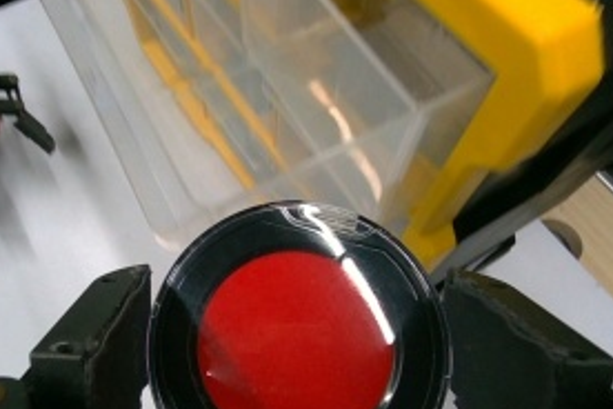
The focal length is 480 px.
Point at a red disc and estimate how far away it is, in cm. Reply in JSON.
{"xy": [300, 354], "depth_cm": 8.2}
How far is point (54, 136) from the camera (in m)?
0.49
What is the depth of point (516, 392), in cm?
7.3
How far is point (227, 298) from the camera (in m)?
0.09
